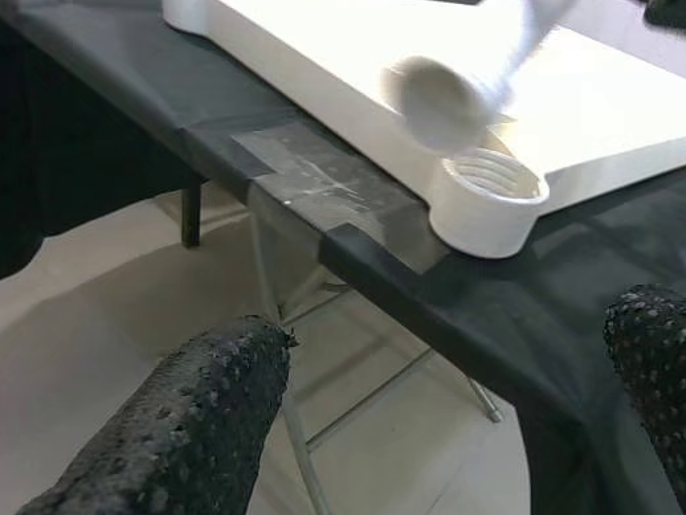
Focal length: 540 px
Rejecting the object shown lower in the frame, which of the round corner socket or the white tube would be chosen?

the white tube

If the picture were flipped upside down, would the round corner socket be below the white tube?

no

